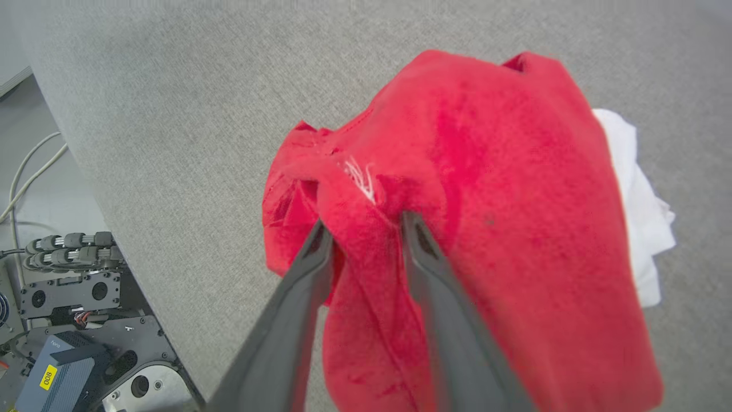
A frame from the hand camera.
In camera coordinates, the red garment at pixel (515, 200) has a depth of 9.6 centimeters.
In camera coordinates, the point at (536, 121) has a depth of 9.8 centimeters.
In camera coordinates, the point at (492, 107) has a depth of 10.3 centimeters.
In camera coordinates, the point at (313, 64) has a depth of 19.2 centimeters.
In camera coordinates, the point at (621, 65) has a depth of 18.4 centimeters.
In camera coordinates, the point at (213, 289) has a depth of 17.7 centimeters.
